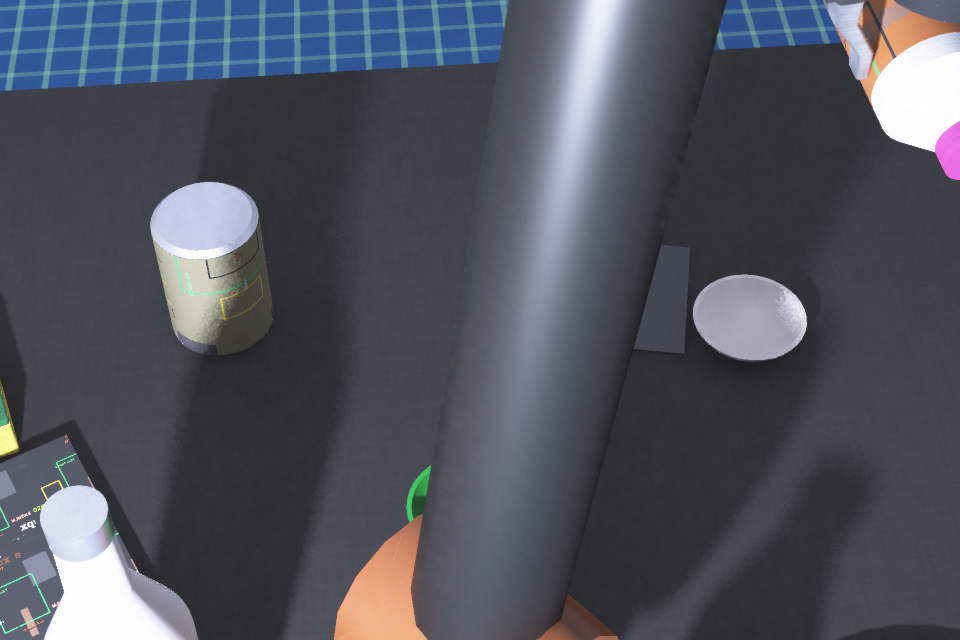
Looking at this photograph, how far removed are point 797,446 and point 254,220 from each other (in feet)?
1.33

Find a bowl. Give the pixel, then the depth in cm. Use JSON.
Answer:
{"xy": [749, 317], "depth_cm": 119.0}

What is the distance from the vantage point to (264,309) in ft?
3.82

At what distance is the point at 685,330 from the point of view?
1184 mm

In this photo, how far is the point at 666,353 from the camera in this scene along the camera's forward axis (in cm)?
117.2

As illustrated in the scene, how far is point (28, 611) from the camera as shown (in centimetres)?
101.9

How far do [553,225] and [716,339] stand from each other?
1.952ft

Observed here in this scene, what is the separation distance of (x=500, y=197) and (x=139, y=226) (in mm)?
704

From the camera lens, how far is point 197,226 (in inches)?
43.55

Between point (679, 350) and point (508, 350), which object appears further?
point (679, 350)

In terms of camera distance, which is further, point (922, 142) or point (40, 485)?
point (40, 485)

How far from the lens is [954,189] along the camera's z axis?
1281 mm

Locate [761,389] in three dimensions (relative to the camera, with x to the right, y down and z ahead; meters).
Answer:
(0.200, 0.049, 1.151)

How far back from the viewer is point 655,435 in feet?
3.69

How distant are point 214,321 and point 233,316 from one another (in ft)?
0.04

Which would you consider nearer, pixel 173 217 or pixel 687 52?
pixel 687 52

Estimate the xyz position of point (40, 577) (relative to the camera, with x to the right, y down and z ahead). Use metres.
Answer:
(-0.280, 0.164, 1.035)

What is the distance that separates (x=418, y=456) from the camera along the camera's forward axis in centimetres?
111.5
